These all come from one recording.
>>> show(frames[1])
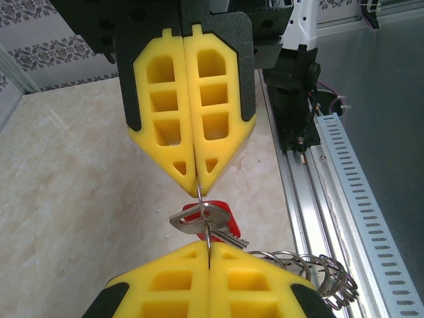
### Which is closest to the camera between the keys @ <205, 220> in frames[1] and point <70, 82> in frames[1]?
keys @ <205, 220> in frames[1]

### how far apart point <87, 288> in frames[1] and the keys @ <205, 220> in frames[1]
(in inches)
14.9

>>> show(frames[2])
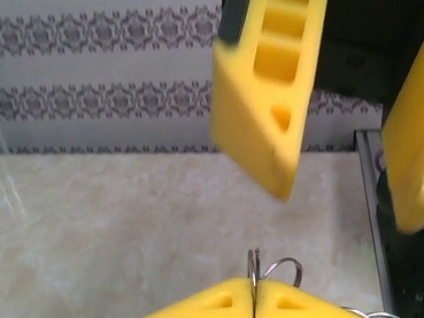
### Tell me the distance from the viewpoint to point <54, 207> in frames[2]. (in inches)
28.5

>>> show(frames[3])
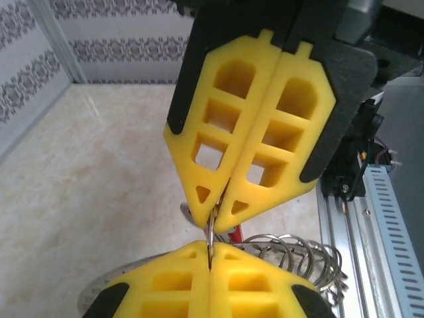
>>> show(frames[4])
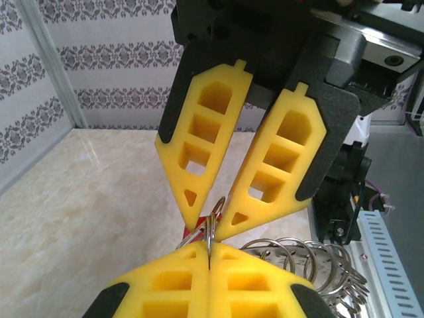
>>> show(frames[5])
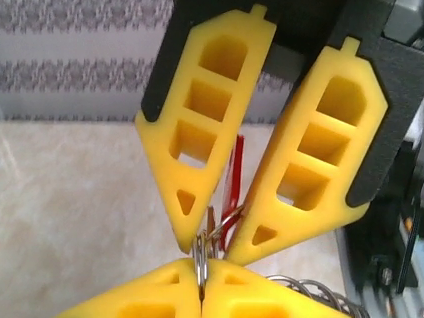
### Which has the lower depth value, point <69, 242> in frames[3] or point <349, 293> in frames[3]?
point <349, 293> in frames[3]

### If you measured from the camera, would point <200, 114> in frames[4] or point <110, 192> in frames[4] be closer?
point <200, 114> in frames[4]

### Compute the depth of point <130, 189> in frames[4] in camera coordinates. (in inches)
23.6

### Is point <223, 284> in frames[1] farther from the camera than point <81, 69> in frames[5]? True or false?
false

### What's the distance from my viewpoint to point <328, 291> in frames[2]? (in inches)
20.1

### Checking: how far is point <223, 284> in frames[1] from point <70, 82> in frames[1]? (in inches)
37.4

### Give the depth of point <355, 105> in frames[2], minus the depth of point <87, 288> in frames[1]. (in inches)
14.6

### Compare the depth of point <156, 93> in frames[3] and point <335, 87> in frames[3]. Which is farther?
point <156, 93> in frames[3]

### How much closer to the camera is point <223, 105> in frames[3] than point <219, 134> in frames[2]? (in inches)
1.7

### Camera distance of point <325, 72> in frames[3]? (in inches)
2.9

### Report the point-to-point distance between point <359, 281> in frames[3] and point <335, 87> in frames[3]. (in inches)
15.5

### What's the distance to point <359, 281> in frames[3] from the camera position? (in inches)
14.4

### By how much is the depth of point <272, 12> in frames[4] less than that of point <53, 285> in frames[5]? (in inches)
15.6

